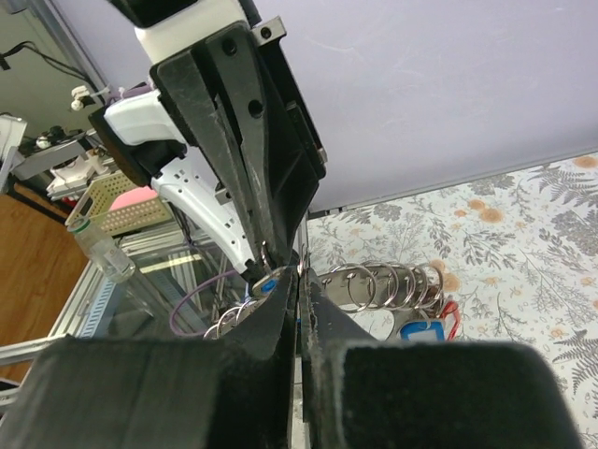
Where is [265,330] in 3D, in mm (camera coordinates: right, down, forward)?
(-8, 23, 84)

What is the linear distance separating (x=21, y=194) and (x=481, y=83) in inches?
68.01

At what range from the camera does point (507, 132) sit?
0.776 m

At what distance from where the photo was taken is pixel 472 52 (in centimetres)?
66.9

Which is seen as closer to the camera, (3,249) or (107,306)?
(107,306)

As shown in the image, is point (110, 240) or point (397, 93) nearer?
point (397, 93)

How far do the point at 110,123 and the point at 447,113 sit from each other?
24.42 inches

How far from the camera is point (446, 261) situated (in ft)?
2.110

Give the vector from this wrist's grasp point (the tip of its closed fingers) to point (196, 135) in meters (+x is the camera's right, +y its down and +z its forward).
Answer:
(-0.055, -0.068, 0.043)

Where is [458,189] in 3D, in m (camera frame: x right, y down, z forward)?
(0.329, -0.083, 0.769)

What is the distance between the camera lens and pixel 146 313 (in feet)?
2.498

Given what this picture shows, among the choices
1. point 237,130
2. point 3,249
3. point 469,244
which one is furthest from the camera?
point 3,249

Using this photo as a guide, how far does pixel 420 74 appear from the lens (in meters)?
0.693

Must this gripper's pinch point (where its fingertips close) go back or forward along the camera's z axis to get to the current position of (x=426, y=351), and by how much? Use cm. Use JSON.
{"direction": "back", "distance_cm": 11.6}

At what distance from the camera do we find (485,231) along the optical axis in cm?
66.8

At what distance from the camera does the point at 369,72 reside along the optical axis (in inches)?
27.16

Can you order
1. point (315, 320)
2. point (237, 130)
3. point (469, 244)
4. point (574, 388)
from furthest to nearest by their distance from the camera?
point (469, 244) → point (574, 388) → point (237, 130) → point (315, 320)

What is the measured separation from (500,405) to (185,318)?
75.0 cm

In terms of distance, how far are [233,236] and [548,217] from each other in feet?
1.829

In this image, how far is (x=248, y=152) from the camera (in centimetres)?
18.5

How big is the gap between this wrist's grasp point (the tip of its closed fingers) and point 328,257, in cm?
58.3

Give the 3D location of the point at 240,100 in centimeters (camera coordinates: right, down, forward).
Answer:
(-3.1, -6.4, 18.2)

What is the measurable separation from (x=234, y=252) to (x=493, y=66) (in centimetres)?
59.3

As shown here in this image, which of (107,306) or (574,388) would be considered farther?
(107,306)

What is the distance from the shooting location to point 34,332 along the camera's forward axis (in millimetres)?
1803

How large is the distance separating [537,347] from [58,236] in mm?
2467

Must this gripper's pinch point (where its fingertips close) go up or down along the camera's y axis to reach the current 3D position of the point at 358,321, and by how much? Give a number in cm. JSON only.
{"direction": "down", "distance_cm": 13.5}
